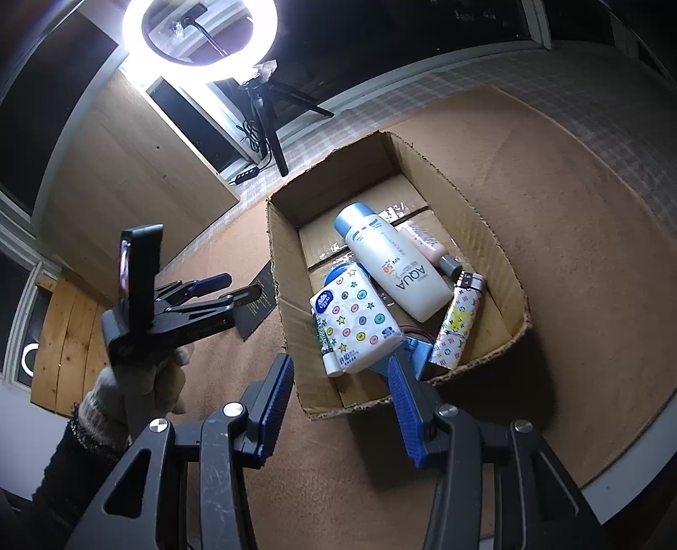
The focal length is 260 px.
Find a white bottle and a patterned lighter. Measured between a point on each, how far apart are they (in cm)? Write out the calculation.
White bottle: pixel (389, 257), depth ≈ 22.2 cm
Patterned lighter: pixel (459, 317), depth ≈ 18.8 cm
Difference across the image ≈ 7.2 cm
Depth difference = 22.2 − 18.8 = 3.4 cm
Straight-line distance = √(difference across the image² + depth difference²) = √(7.2² + 3.4²) = 8.0 cm
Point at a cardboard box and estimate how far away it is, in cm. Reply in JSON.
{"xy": [375, 169], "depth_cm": 30.3}
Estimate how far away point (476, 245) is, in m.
0.190
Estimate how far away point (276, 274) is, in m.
0.239
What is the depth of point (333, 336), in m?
0.206
